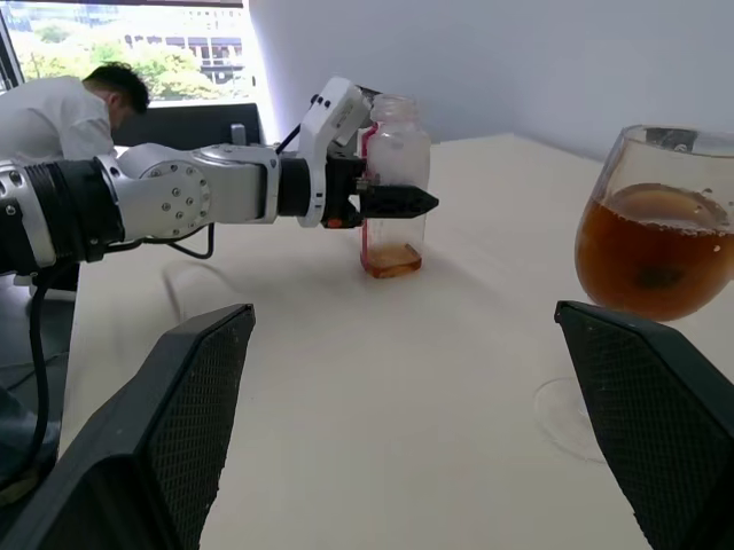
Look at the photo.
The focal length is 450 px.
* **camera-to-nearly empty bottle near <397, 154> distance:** 14.4 inches
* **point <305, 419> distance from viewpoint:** 10.7 inches
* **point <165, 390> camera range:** 2.5 inches
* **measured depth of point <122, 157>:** 12.1 inches
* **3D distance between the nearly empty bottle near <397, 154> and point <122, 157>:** 7.9 inches
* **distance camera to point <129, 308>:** 14.7 inches
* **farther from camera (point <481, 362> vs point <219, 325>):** Point <481, 362>
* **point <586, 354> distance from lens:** 3.6 inches
